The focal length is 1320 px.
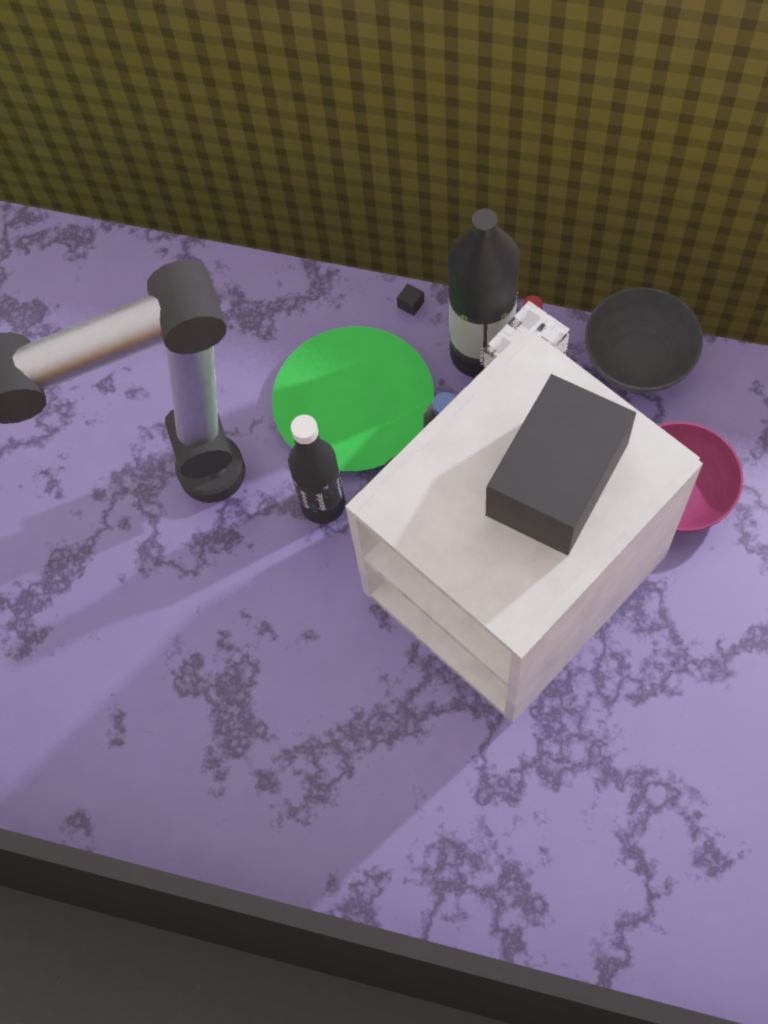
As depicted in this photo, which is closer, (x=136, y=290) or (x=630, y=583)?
(x=630, y=583)

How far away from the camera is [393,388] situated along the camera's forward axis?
1821mm

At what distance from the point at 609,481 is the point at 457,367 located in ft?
1.448

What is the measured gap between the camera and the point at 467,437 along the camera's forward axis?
1.474 meters

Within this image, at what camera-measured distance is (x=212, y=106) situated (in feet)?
6.926

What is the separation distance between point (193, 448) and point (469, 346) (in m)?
0.389

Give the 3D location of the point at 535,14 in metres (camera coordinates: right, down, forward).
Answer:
(0.200, -0.658, 1.753)

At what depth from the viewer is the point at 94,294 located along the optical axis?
75.24 inches

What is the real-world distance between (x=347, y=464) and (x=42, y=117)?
0.946 m

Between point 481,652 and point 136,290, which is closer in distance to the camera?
point 481,652

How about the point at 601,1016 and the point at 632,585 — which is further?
the point at 632,585

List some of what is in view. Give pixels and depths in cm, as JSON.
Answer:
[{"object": "cube", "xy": [410, 299], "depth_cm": 184.6}, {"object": "plate", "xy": [355, 394], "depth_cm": 182.1}]

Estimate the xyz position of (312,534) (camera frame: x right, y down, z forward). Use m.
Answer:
(-0.094, 0.030, 1.749)

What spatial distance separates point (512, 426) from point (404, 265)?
3.251ft

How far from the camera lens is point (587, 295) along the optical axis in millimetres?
2336

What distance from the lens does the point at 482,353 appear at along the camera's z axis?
1759 millimetres

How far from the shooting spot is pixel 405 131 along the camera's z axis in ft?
6.712

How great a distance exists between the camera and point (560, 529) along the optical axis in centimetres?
136.1
